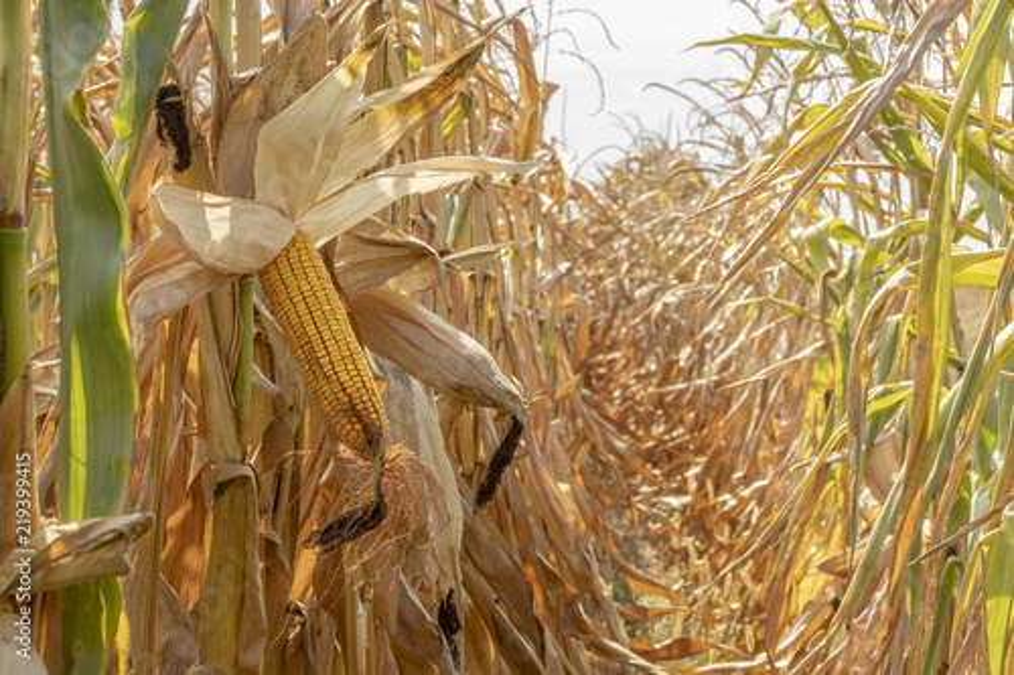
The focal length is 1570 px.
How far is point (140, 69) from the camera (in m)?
1.063
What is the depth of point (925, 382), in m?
1.154
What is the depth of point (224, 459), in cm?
115.7
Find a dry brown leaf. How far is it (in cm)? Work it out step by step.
Location: (268, 104)
Opposite edges: (220, 187), (321, 19)
Apparent size = sqrt((321 - 220)^2 + (187 - 19)^2) = 196 px
Physical size: about 14.4 cm
Depth = focal length * physical size / apparent size = 1570 * 14.4 / 196 = 115.3 cm
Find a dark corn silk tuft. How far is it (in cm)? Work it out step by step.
Location: (497, 465)
Opposite edges: (475, 511), (520, 420)
Apparent size = sqrt((520 - 475)^2 + (511 - 420)^2) = 102 px
Physical size: about 8.1 cm
Depth = focal length * physical size / apparent size = 1570 * 8.1 / 102 = 124.7 cm
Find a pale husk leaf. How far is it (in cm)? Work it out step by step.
Location: (394, 189)
Opposite edges: (297, 223), (538, 163)
Apparent size = sqrt((538 - 297)^2 + (223 - 163)^2) = 248 px
Physical size: about 18.5 cm
Depth = focal length * physical size / apparent size = 1570 * 18.5 / 248 = 117.1 cm
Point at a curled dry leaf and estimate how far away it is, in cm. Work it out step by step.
Location: (435, 457)
Opposite edges: (396, 365), (459, 582)
Apparent size = sqrt((459 - 396)^2 + (582 - 365)^2) = 226 px
Physical size: about 18.1 cm
Depth = focal length * physical size / apparent size = 1570 * 18.1 / 226 = 125.7 cm
